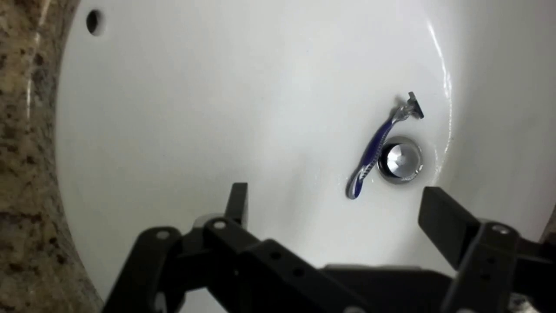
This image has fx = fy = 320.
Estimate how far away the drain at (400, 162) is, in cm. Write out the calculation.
Actual size ≈ 5.0 cm
Endpoints: (393, 183), (409, 139)
Apparent size = √((409 − 393)² + (183 − 139)²) = 47 px
Distance from the camera = focal length × actual size / apparent size = 320 × 5.0 / 47 = 34.0 cm
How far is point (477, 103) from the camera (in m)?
0.344
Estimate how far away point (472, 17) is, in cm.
33.4
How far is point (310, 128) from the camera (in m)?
0.329
